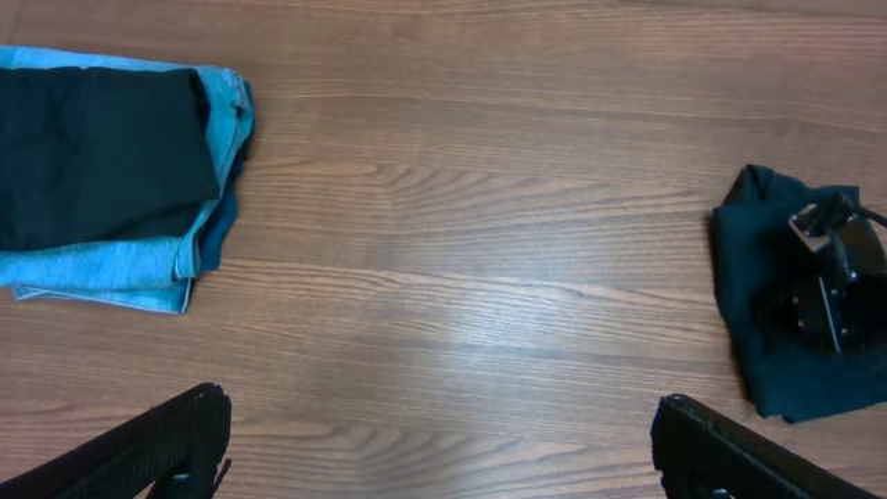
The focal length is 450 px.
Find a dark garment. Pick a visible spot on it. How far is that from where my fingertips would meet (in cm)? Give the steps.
Where the fingertips would meet: at (440, 409), depth ≈ 9.5 cm
Dark garment: at (108, 178), depth ≈ 39.7 cm
Ahead = object depth − fingertip depth = 39.7 − 9.5 = 30.2 cm
Right of the fingertips ≈ -29.9 cm
Down from the fingertips ≈ -9.8 cm
Straight-line distance = √(ahead² + right² + down²) = √(30.2² + (-29.9)² + (-9.8)²) = 43.6 cm
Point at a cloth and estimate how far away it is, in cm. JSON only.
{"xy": [805, 383], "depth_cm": 44.8}
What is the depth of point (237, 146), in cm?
45.9
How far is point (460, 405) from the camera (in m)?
0.46
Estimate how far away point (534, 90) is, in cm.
54.4
